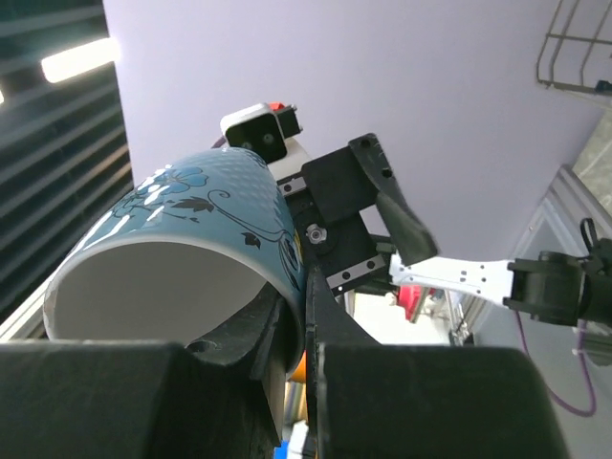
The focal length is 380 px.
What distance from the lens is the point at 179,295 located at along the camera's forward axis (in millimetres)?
154

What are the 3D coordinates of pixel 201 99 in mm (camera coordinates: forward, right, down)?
(736, -220, -251)

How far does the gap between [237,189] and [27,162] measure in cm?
284.1

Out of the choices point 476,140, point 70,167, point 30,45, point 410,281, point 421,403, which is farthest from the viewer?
point 70,167

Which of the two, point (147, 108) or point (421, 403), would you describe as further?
point (147, 108)

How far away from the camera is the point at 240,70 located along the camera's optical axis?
685mm

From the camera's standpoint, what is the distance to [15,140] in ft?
7.180

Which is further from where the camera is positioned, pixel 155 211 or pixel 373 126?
pixel 373 126

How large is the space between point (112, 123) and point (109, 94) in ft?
0.842

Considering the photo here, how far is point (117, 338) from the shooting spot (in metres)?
0.138

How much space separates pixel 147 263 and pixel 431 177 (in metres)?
0.676

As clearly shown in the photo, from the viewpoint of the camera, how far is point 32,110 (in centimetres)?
228.1

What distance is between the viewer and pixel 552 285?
453 mm

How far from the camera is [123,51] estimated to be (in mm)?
706

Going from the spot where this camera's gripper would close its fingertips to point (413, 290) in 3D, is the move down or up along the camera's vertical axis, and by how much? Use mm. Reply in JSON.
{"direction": "down", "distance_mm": 231}

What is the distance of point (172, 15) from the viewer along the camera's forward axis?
649 millimetres

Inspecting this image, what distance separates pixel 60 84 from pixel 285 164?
9.405 feet

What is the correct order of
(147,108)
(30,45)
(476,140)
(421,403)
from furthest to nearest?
(30,45)
(147,108)
(476,140)
(421,403)

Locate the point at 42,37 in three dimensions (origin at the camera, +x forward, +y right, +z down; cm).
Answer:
(220.5, -160.4, -112.6)

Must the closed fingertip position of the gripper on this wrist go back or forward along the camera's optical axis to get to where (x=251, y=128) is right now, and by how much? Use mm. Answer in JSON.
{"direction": "forward", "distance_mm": 134}

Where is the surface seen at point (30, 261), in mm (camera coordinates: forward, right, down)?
(2592, -1973, 236)

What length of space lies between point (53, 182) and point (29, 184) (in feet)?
0.590

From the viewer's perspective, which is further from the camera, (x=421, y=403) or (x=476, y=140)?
(x=476, y=140)

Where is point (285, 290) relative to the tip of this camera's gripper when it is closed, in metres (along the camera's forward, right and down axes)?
(-0.037, -0.003, 0.000)

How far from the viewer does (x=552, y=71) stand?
1.913 ft

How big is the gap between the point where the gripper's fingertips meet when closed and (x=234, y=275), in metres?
0.031

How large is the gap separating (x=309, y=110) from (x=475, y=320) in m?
0.670
